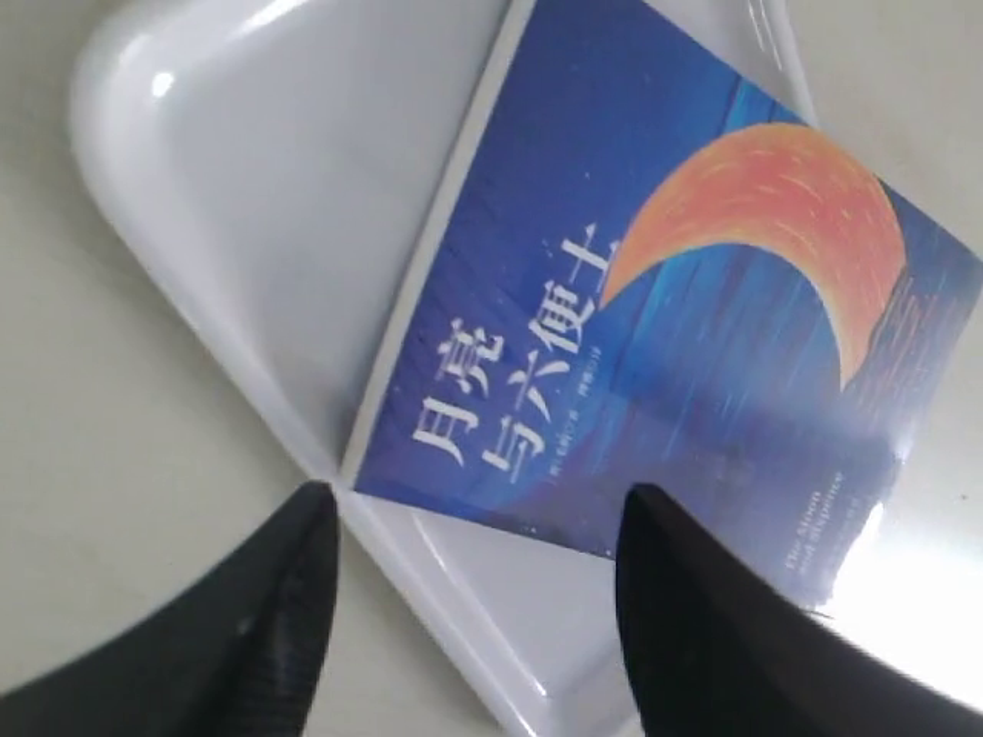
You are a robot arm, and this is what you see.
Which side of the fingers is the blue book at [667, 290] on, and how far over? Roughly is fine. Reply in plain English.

In the left-right direction, the blue book at [667, 290] is displaced from the claw by 2 in to the right.

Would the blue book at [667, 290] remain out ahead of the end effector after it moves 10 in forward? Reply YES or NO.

NO.

